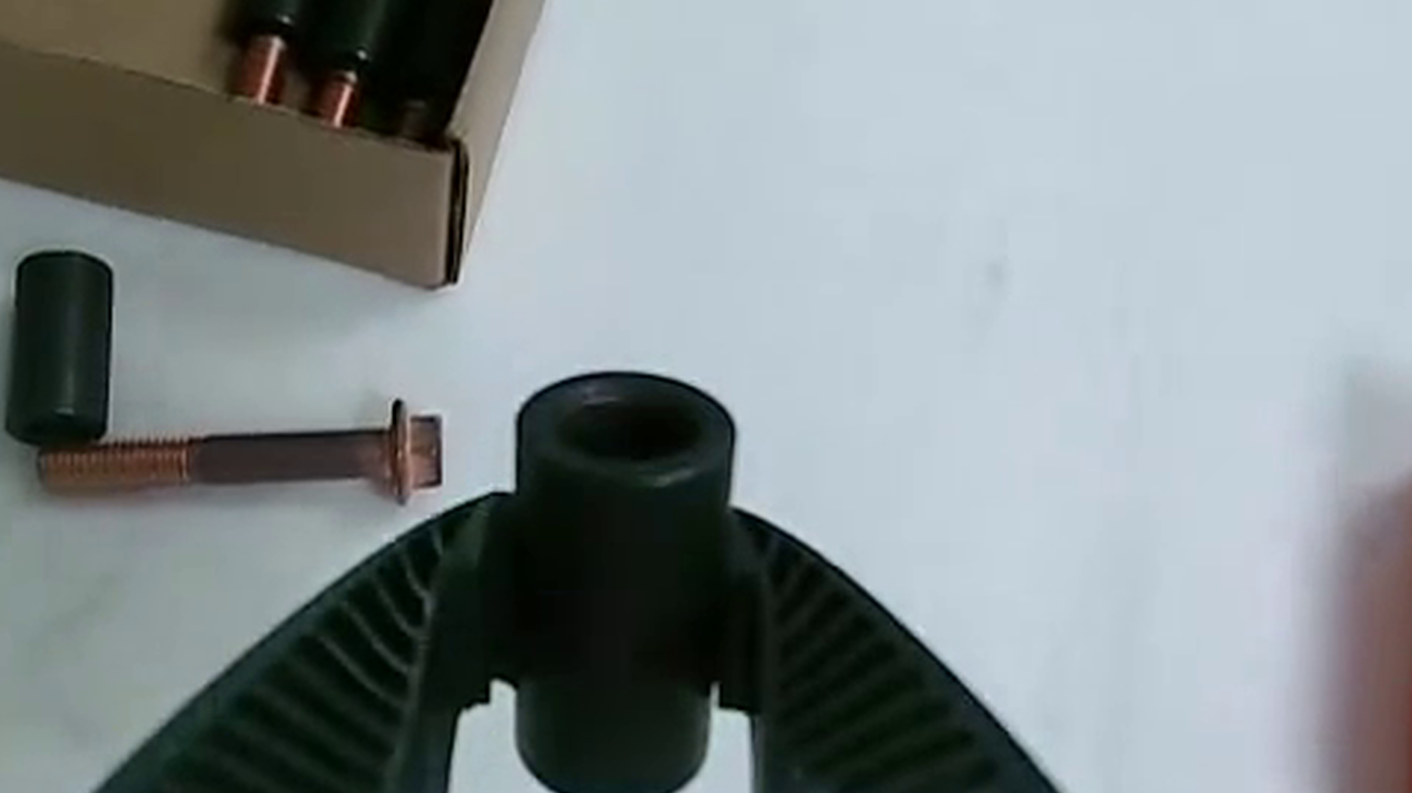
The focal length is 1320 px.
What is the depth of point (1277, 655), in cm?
27.5
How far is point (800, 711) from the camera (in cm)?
10.5
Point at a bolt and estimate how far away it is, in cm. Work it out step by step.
Location: (399, 455)
Endpoints: (42, 452), (440, 452)
Size in the image = 440 − 42 = 398 px
Physical size ≈ 7.2 cm
Depth = focal length × physical size / size in the image = 1320 × 7.2 / 398 = 23.9 cm
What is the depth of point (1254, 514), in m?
0.289
